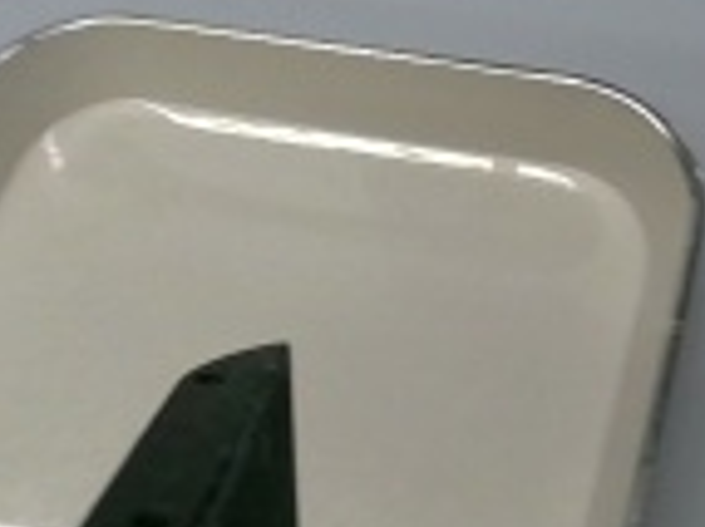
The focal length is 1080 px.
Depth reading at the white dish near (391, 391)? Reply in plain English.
About 0.191 metres from the camera.
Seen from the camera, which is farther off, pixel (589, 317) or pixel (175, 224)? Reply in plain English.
The farther one is pixel (175, 224).
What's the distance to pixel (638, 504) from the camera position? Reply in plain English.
Roughly 0.155 metres from the viewpoint.
